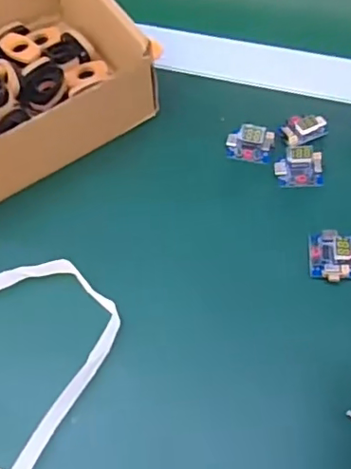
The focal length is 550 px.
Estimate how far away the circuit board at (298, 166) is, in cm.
35.7
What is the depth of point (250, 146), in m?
0.359
